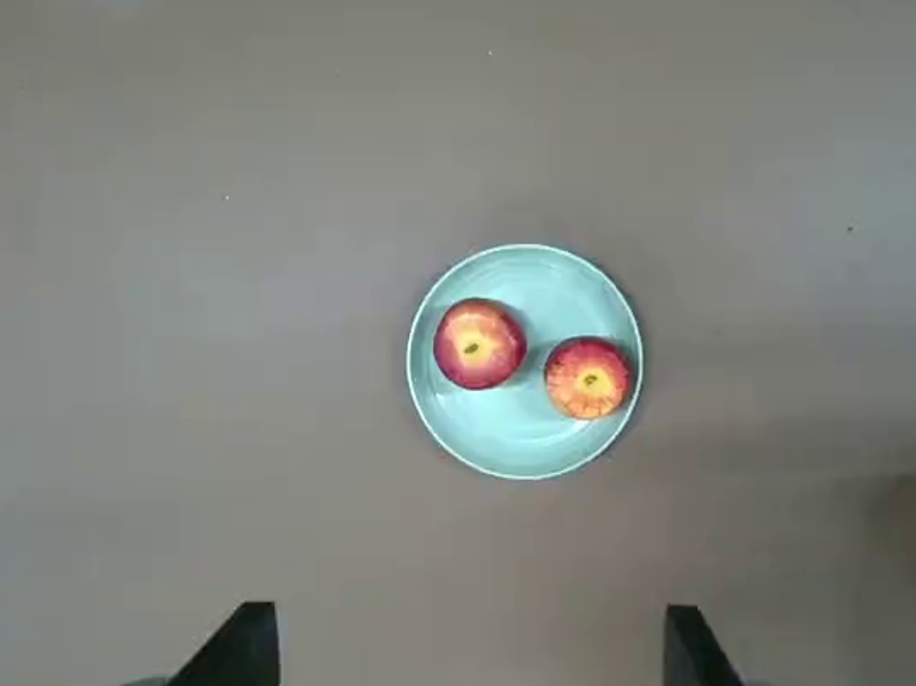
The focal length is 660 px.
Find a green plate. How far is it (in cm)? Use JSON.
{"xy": [526, 453], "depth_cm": 58.2}
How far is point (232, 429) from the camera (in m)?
0.608
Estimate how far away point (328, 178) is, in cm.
57.5
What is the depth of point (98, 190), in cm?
58.7
